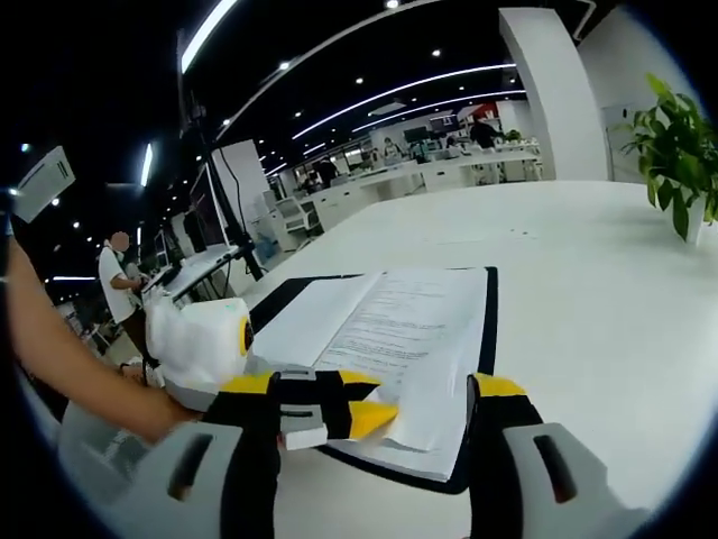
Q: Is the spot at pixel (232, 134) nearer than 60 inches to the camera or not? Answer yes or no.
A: No.
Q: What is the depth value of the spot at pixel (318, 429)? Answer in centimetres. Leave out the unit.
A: 13.1
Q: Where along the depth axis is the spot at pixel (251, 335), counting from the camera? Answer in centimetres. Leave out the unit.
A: 15.9
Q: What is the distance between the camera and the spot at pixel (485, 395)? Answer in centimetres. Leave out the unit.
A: 7.6
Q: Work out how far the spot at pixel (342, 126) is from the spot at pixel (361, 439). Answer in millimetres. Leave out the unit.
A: 6565
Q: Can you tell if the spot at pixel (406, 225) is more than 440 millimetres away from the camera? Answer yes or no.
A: Yes.
